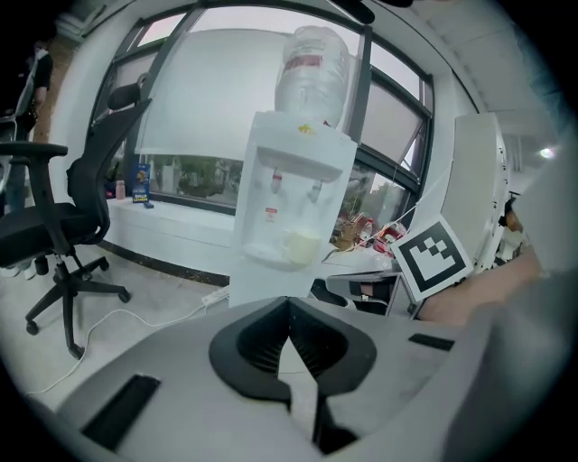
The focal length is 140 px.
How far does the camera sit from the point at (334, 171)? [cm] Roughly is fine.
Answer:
36
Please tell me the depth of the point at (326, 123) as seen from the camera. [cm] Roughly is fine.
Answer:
37
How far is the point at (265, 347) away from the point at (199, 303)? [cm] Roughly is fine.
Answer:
78
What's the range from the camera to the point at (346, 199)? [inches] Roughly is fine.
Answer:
46
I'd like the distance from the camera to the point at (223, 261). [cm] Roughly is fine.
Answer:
72
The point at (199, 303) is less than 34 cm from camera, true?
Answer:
No.
